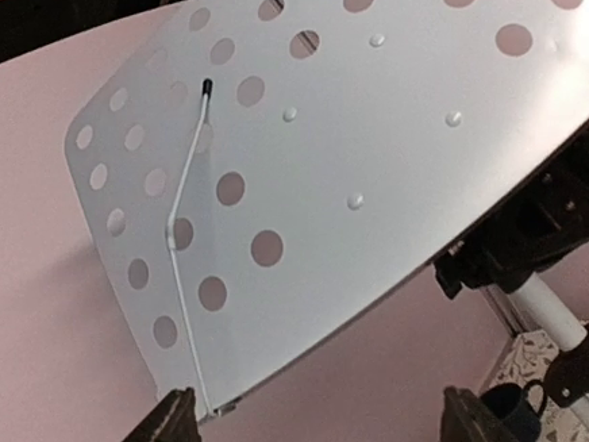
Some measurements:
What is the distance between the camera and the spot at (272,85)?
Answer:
Somewhere near 10.4 in.
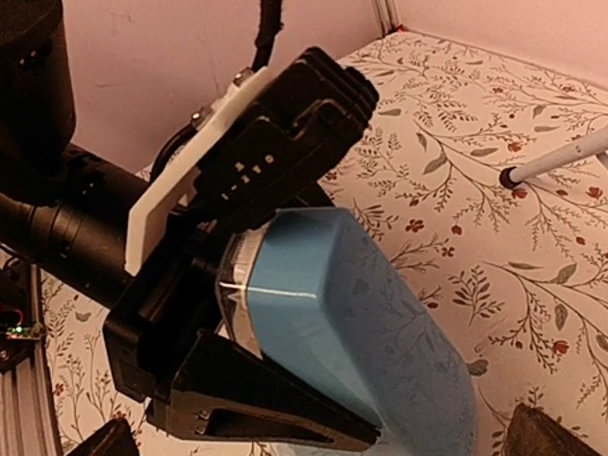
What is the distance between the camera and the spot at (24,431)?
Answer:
Somewhere near 14.0 in.
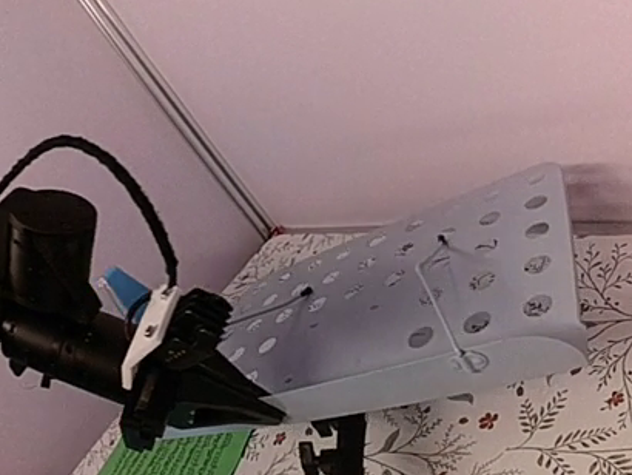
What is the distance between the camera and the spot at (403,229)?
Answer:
Somewhere near 20.5 in.
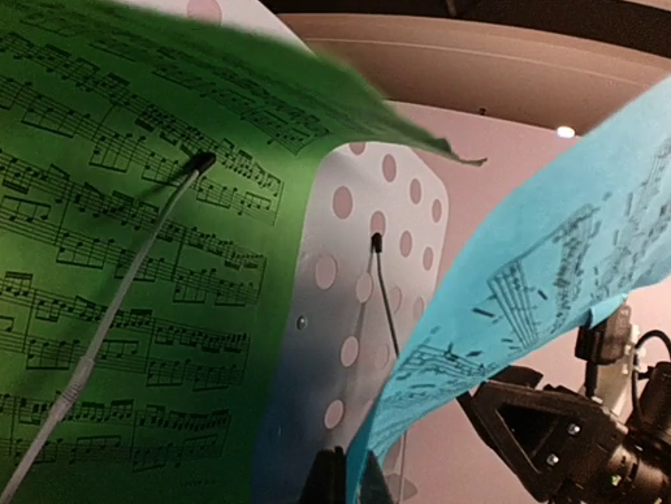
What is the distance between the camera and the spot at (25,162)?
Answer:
Somewhere near 4.8 in.
